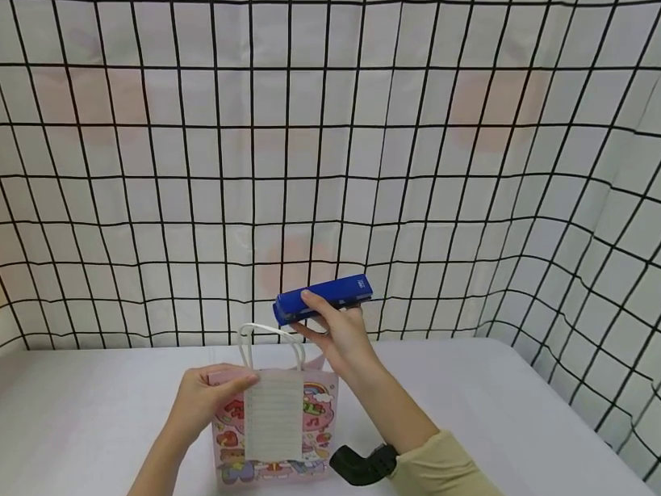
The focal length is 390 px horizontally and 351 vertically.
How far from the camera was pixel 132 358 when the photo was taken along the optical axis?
0.661 metres

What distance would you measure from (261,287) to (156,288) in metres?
0.194

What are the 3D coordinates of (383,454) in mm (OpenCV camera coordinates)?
(50, 217, 375)

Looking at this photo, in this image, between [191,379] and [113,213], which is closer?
[191,379]

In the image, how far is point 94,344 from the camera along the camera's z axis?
2.281ft

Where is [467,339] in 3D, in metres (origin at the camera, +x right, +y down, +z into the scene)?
(0.276, 0.209, 0.853)

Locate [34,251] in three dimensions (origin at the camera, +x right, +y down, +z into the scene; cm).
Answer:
(-51.4, 0.6, 60.6)

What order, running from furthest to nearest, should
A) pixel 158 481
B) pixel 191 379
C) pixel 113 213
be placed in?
pixel 113 213
pixel 191 379
pixel 158 481

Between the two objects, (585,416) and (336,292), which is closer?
(336,292)

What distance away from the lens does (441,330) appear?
836mm

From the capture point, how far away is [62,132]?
0.527 metres

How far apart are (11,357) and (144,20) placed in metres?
0.670

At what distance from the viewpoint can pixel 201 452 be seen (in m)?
0.464

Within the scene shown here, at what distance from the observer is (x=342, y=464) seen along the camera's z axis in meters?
0.373

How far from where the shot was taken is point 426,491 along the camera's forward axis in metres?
0.337

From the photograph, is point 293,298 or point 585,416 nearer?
point 293,298

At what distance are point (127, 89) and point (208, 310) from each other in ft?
1.407

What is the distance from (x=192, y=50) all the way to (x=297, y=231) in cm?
33.7

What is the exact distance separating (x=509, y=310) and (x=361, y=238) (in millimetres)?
382

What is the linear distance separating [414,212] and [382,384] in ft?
1.259

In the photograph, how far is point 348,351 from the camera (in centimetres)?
40.5

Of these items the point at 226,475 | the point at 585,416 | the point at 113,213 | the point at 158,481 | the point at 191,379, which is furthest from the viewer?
the point at 585,416

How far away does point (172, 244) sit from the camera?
64.7cm
